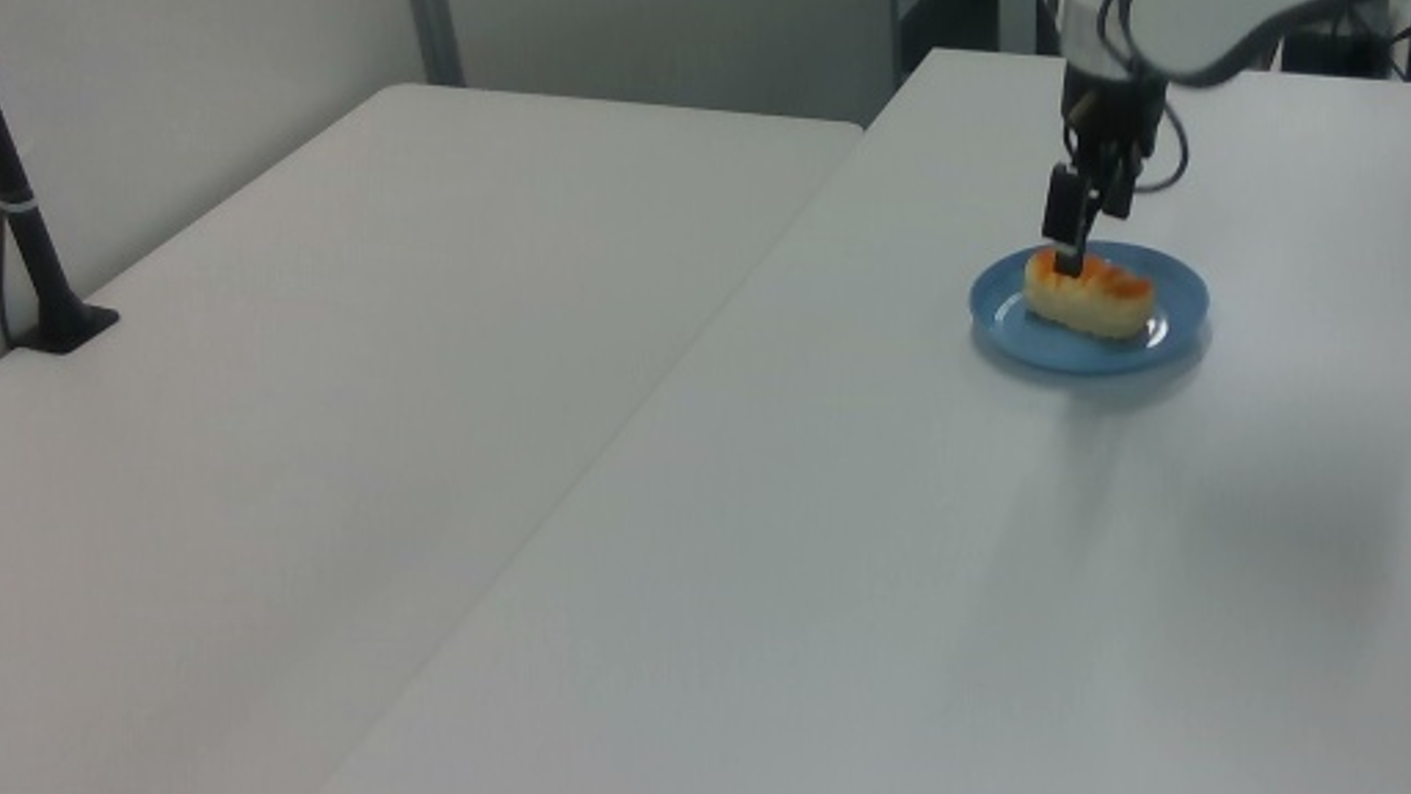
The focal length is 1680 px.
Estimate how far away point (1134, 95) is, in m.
1.190
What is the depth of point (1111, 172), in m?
1.244
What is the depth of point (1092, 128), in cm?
121.2
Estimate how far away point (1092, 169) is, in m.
1.229
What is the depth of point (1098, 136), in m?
1.215
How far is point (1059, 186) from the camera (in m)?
1.220
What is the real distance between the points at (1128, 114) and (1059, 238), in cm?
10.2
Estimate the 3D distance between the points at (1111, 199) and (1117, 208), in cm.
0.8
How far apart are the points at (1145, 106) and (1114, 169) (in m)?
0.059
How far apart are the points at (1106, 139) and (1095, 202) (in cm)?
5.3
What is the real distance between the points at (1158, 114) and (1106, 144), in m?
0.044
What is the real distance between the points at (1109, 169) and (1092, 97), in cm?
6.6
